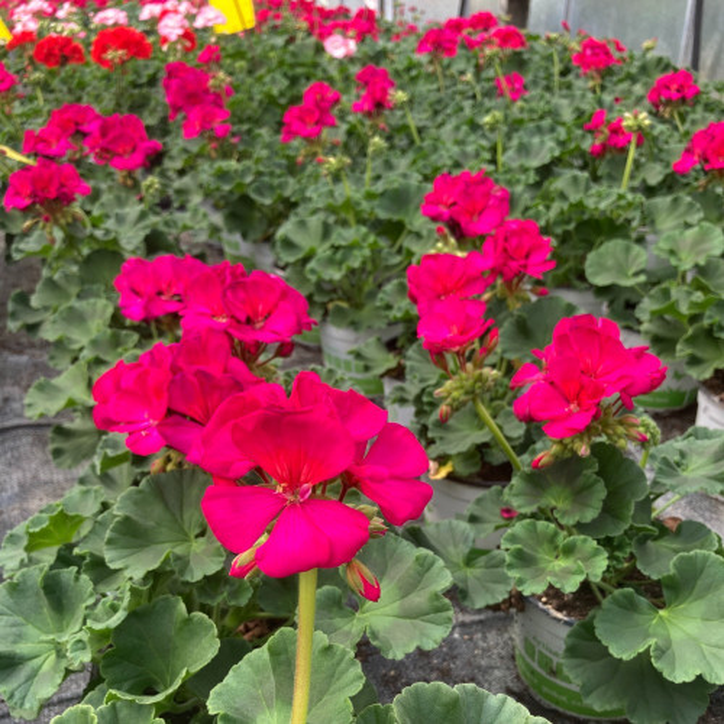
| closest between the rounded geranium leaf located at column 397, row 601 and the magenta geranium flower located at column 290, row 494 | The magenta geranium flower. |
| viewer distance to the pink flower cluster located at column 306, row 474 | 18 inches. |
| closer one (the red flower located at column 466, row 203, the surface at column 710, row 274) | The red flower located at column 466, row 203. |
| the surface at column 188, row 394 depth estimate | 21 inches. |
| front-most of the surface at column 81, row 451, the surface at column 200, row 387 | The surface at column 200, row 387. |
